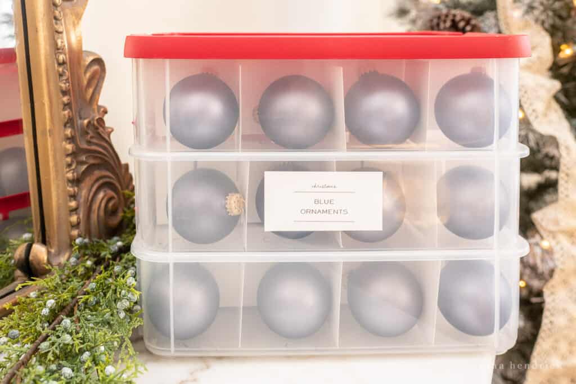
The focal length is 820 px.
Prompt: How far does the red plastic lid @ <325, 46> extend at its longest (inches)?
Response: about 13.1 inches

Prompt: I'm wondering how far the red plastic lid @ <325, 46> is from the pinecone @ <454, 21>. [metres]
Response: about 0.369 metres

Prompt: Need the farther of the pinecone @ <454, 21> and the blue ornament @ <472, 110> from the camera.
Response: the pinecone

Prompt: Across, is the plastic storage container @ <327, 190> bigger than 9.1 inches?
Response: yep

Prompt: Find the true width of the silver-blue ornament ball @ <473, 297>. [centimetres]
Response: about 7.5 centimetres

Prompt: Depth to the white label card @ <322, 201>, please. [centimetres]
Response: about 70.5 centimetres

